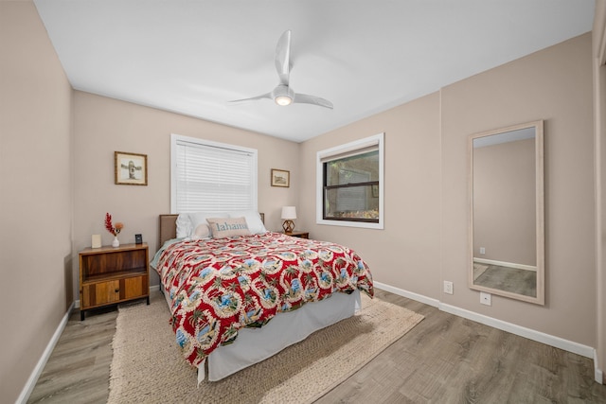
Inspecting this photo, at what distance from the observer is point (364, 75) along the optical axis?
2.51 m

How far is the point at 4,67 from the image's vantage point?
1.28 m

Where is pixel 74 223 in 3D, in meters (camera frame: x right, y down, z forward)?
(-2.66, 0.25, 2.76)

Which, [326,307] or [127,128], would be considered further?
[127,128]

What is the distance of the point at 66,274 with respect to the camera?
8.23ft

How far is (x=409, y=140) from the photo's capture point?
3121 millimetres

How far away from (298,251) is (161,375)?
1330 mm

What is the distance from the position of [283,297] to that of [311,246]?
0.74 metres

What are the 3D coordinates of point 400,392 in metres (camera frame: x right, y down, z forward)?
(0.62, 1.22, 1.52)

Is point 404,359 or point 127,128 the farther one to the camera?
point 127,128

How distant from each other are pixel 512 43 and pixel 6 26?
11.5ft

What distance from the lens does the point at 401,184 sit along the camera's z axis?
3217mm

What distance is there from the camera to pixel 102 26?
6.03 feet

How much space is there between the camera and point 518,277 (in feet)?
7.29

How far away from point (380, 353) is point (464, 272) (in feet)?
4.48

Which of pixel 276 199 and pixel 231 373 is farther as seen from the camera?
pixel 276 199

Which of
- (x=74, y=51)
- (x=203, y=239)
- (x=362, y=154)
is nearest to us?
(x=74, y=51)

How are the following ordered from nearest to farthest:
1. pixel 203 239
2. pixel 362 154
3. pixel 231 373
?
1. pixel 231 373
2. pixel 203 239
3. pixel 362 154

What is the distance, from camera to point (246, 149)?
418 centimetres

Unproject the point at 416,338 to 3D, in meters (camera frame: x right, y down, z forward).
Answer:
(1.02, 1.23, 2.13)

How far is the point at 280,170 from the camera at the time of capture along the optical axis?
4.64 meters

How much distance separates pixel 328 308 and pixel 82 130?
11.4ft

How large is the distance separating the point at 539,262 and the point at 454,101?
178 centimetres
